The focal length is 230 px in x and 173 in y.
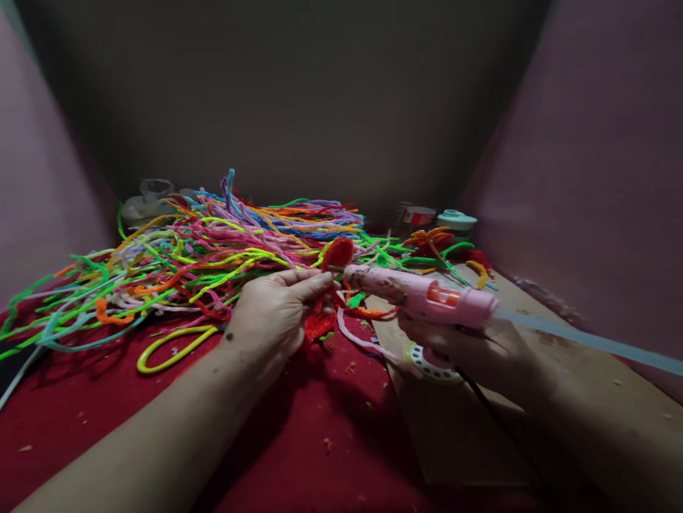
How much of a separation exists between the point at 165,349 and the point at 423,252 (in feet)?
1.53

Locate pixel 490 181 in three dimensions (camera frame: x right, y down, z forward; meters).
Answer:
(0.271, -0.184, 0.467)

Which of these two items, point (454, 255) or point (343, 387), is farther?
point (454, 255)

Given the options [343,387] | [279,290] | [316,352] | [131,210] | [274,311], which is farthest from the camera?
[131,210]

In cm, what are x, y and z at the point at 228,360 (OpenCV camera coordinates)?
(-7.4, 9.0, 13.7)

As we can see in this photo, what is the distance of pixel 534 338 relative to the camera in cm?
31.3

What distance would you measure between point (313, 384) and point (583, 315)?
0.36 m

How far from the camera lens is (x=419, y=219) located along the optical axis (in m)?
0.48

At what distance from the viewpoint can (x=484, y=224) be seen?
1.543 feet

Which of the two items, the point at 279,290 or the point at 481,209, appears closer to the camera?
the point at 279,290

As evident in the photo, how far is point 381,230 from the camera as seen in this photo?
0.56 metres

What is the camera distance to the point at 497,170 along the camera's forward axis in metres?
0.46

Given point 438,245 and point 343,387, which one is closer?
point 343,387

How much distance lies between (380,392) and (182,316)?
0.861ft

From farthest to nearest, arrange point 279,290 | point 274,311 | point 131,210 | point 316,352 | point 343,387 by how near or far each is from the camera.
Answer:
1. point 131,210
2. point 316,352
3. point 343,387
4. point 279,290
5. point 274,311

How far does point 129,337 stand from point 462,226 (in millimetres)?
573

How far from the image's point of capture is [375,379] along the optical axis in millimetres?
238

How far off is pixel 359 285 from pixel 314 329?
13.4 centimetres

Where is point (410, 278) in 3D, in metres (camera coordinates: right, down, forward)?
(0.046, 0.020, 0.164)

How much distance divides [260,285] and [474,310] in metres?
0.15

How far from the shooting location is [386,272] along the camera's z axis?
0.18 metres

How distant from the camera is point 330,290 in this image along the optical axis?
0.21m

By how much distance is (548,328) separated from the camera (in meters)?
0.33
